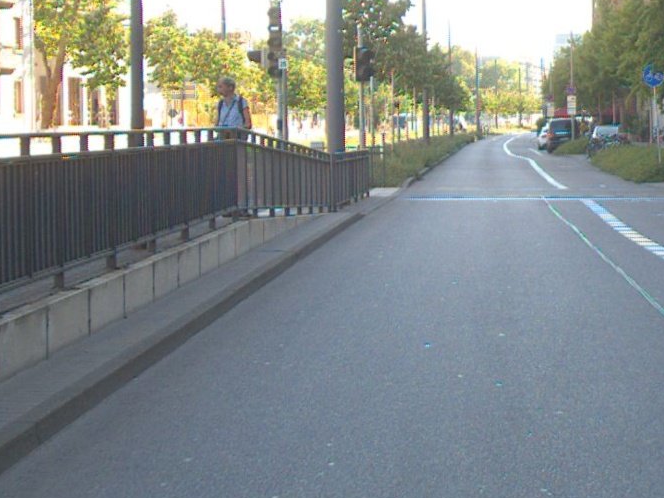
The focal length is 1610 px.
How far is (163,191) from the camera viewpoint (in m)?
13.8

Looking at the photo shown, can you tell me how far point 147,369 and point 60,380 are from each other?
111 cm

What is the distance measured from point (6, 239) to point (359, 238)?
39.3ft

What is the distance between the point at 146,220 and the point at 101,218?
148 cm

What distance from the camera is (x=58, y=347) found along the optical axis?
9.97 meters

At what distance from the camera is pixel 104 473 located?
23.6 ft

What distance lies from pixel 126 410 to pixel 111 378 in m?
0.54

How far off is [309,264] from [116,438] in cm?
929

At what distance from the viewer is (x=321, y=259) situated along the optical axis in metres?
18.0

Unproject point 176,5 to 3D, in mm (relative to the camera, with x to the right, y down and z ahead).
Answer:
(-6341, -9519, 66928)

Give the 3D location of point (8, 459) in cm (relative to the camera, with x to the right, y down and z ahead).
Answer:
(-138, 86, 730)

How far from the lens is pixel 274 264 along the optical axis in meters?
15.9

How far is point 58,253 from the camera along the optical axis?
10.5 metres

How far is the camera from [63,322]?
10.1 meters

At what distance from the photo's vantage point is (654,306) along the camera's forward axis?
1323cm

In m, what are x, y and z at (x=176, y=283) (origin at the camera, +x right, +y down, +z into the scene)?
(-1.25, 0.26, 13.48)

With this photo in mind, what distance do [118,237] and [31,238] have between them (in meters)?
2.20

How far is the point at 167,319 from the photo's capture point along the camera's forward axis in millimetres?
11689
